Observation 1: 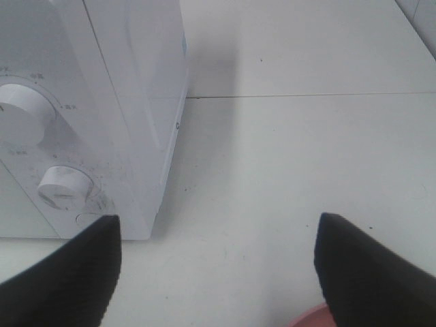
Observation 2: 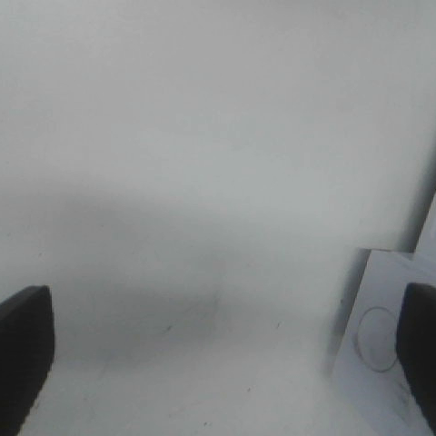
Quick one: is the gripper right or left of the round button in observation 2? Left.
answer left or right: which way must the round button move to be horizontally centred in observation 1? Right.
